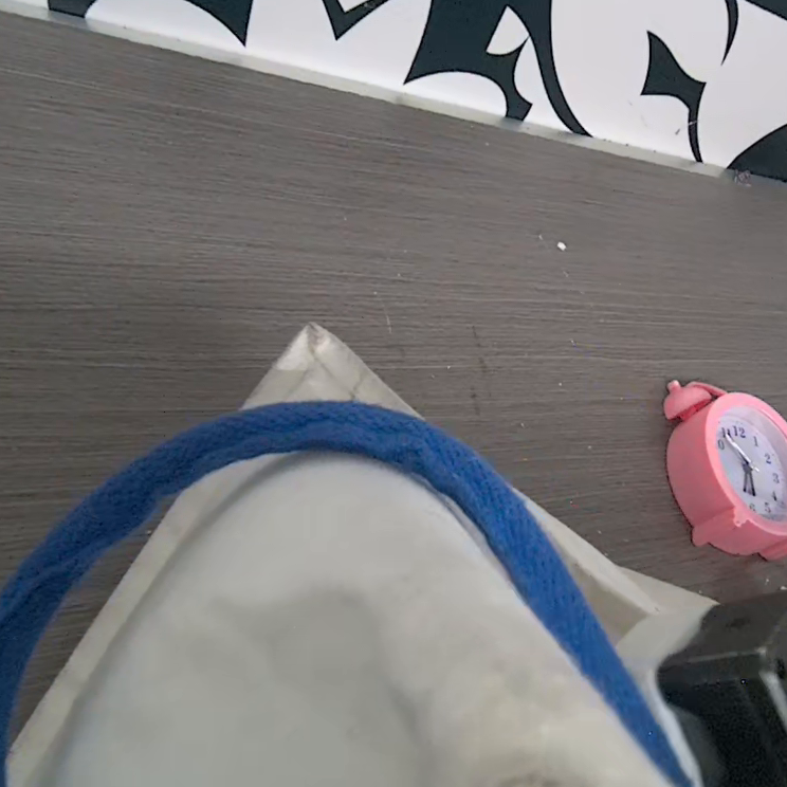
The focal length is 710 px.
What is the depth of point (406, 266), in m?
0.48
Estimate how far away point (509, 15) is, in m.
0.54
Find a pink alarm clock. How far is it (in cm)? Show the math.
Pixel: (737, 462)
Opposite edges: (736, 392), (745, 554)
Span in pixels = sqrt((745 - 736)^2 + (554 - 392)^2) = 162 px
True span ≈ 11.0 cm
Depth = focal length * true span / span in pixels = 710 * 11.0 / 162 = 48.2 cm
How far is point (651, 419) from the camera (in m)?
0.54
